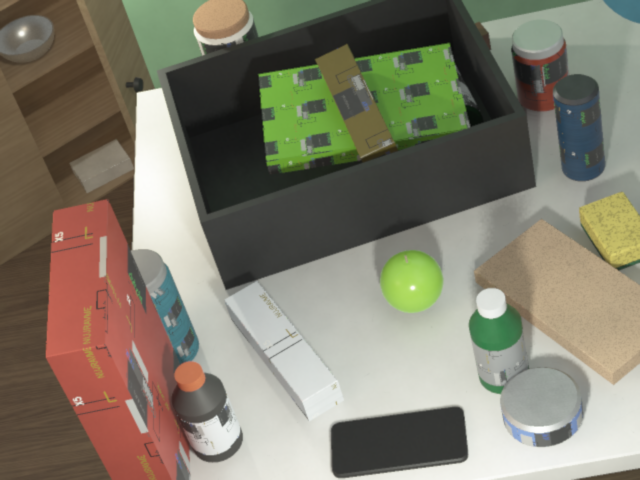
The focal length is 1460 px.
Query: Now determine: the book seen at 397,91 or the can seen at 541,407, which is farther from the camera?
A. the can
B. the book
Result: B
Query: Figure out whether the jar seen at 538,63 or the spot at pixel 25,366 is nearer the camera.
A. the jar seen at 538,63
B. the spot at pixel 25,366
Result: A
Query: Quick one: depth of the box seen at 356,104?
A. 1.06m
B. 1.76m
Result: B
